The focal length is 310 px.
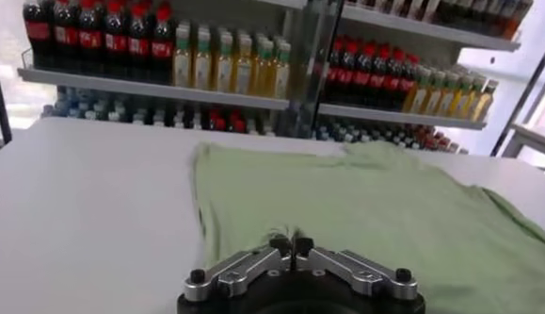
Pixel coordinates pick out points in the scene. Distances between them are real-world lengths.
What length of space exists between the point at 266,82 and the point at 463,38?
820mm

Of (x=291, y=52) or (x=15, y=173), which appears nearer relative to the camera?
(x=15, y=173)

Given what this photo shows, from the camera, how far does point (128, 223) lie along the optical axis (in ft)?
1.208

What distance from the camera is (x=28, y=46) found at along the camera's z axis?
1.392 metres

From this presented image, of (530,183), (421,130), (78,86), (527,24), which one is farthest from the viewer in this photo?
(527,24)

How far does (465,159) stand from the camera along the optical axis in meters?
0.784

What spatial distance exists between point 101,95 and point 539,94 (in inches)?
113.89

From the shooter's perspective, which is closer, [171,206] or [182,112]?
[171,206]

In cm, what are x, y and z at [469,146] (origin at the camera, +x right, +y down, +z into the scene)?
(139.1, -7.3, 218.9)

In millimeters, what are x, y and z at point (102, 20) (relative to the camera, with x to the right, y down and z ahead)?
(-535, -427, 978)

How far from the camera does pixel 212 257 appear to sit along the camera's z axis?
338 millimetres

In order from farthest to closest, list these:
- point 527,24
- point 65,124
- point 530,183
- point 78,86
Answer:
point 527,24 > point 78,86 > point 530,183 > point 65,124

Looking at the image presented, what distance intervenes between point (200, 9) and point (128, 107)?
0.487 metres

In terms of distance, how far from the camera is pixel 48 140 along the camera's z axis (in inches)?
19.68

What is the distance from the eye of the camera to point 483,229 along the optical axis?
49.8cm

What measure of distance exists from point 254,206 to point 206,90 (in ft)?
2.531

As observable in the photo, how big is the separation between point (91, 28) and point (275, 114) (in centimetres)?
72.6

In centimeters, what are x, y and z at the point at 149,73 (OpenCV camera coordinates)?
(-42.2, -28.6, 106.7)

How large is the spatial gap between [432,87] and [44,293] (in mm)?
1441

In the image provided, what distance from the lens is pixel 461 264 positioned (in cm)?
40.7

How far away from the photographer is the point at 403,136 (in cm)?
151.3

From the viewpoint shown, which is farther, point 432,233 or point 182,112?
point 182,112

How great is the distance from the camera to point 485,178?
70.5 centimetres
